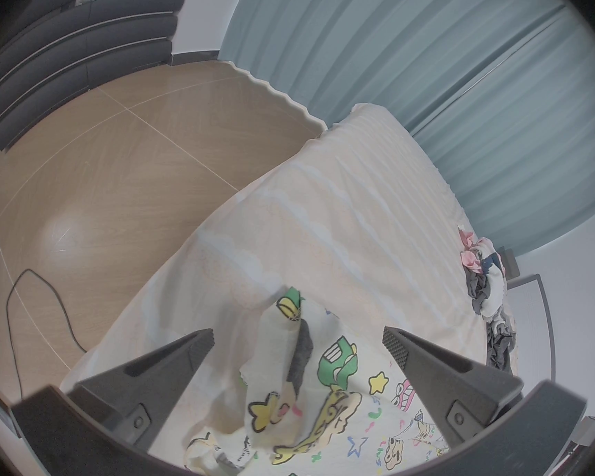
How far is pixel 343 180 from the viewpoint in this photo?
0.822ft

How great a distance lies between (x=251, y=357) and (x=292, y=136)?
1148mm

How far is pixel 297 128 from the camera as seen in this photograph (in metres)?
1.085

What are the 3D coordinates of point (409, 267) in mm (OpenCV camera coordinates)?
(172, 44, 246)

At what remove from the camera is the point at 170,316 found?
9.6 cm

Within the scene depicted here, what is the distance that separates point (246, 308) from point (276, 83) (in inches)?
65.48

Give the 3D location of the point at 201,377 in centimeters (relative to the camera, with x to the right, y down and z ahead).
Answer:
(-5.9, 8.5, 8.3)

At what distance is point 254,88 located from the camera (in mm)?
1092

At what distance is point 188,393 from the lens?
0.246 feet

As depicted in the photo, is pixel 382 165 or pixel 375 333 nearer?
pixel 375 333

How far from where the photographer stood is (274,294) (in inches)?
5.17

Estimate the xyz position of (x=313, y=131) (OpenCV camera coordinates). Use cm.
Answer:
(11.3, -76.0, 116.9)

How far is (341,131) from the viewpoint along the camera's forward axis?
0.362 metres

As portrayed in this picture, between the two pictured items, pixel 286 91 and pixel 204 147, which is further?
pixel 286 91

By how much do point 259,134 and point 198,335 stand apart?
100.9cm

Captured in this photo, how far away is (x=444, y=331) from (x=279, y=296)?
309mm

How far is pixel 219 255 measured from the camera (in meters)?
0.130

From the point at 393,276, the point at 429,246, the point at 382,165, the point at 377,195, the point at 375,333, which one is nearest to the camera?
the point at 375,333

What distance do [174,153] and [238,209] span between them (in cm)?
66.7

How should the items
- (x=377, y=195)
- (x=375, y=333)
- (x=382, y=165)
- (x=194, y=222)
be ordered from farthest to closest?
1. (x=194, y=222)
2. (x=382, y=165)
3. (x=377, y=195)
4. (x=375, y=333)

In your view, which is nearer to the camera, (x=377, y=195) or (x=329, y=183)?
(x=329, y=183)

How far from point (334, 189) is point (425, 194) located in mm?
406

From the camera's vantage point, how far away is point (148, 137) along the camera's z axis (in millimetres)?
548
